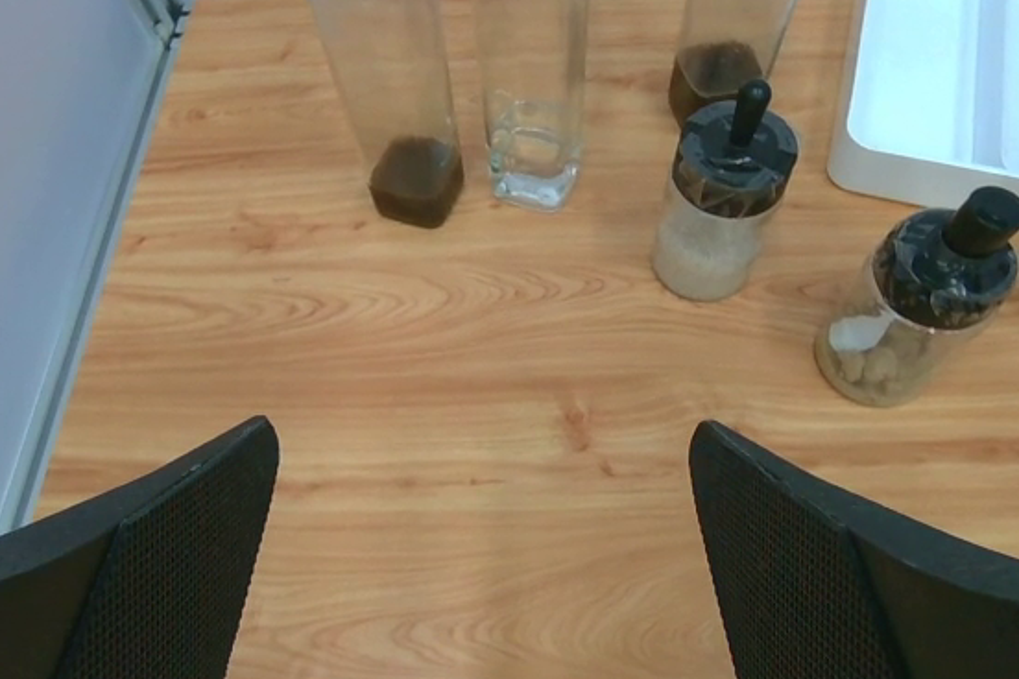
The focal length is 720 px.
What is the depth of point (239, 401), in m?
0.450
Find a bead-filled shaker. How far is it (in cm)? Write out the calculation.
Pixel: (737, 152)
Opposite edges: (672, 169), (775, 208)
Apparent size = √((775 − 672)² + (208 − 169)²) = 110 px
True size ≈ 5.9 cm
Depth = focal length × true size ÷ apparent size = 720 × 5.9 ÷ 110 = 38.6 cm
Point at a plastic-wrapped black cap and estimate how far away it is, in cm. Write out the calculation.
Pixel: (990, 216)
Opposite edges: (962, 204), (1009, 243)
Apparent size = √((1009 − 962)² + (243 − 204)²) = 61 px
True size ≈ 2.6 cm
Depth = focal length × true size ÷ apparent size = 720 × 2.6 ÷ 61 = 30.7 cm
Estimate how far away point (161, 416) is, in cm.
44.9
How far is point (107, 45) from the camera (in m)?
0.599
